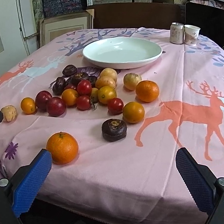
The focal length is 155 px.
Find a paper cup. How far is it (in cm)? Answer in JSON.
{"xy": [192, 35], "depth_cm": 54.6}
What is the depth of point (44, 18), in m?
1.439
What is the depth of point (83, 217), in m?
0.224
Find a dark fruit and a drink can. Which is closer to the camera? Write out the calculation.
Dark fruit: at (114, 130), depth ≈ 23.1 cm
Drink can: at (177, 33), depth ≈ 57.1 cm
Depths: 23.1 < 57.1
Closer to the camera: dark fruit
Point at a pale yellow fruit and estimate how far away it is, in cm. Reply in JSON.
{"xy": [9, 113], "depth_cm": 27.5}
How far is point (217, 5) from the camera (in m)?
1.005
